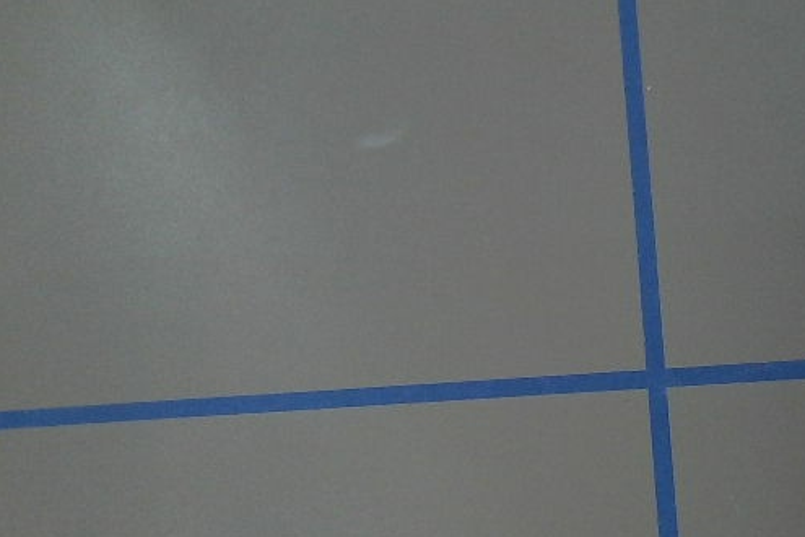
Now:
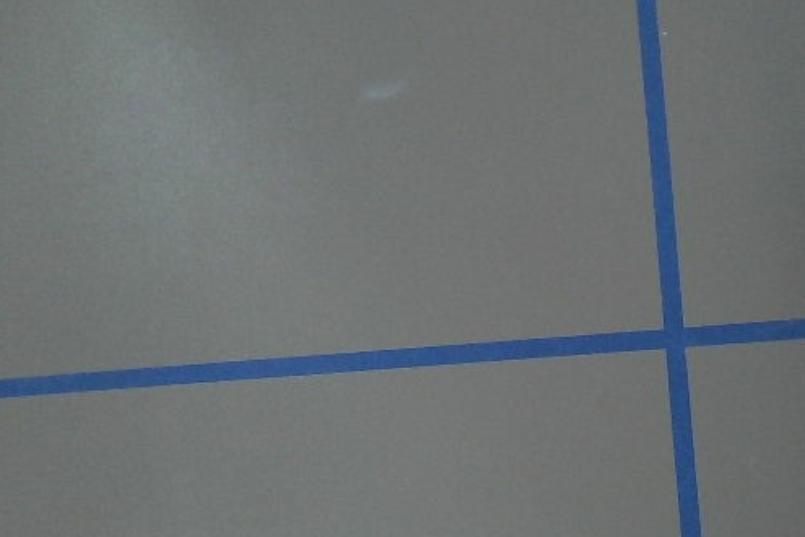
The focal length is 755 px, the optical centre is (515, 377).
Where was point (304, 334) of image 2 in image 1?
[301, 371]
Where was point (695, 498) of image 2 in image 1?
[675, 533]
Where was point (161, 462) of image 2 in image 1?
[162, 493]
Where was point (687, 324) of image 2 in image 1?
[668, 365]
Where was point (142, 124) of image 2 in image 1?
[148, 168]
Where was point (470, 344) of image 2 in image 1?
[461, 382]
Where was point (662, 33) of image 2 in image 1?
[646, 87]
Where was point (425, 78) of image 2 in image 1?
[420, 128]
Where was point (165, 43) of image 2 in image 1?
[171, 90]
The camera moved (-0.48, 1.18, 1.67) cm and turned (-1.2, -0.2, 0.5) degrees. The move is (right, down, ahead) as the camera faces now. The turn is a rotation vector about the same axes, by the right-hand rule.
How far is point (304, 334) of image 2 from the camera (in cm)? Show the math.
Match in image 1: (301, 371)
Lens distortion: small
Without the rotation = (301, 371) rotated by (1.2, 0.2, -0.5) degrees = (304, 357)
Parallax in y = 357 - 334 = 23 px
Pixels from centre = 357 - 377 = -20 px
Depth = (focal length * move down - pixels from centre * move ahead) / parallax = (755 * 1.18 - (-20) * 1.67) / 23 = (890.9 - (-33.4)) / 23 = 924.3 / 23 = 40.2 cm
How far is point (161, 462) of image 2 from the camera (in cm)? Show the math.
Match in image 1: (162, 493)
Lens distortion: small
Without the rotation = (162, 493) rotated by (1.2, 0.2, -0.5) degrees = (167, 480)
Parallax in y = 480 - 462 = 18 px
Pixels from centre = 480 - 377 = 103 px
Depth = (focal length * move down - pixels from centre * move ahead) / parallax = (755 * 1.18 - 103 * 1.67) / 18 = (890.9 - 172.01) / 18 = 718.89 / 18 = 39.9 cm
